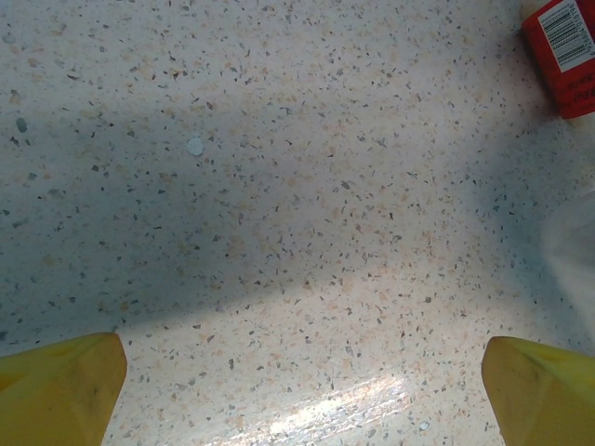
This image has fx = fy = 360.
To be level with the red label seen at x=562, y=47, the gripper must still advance 16.4 cm.
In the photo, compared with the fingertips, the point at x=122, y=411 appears lower.
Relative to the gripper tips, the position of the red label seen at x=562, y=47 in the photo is higher.
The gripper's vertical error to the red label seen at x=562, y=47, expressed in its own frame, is 6.9 cm up.
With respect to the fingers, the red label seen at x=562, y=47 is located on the right.
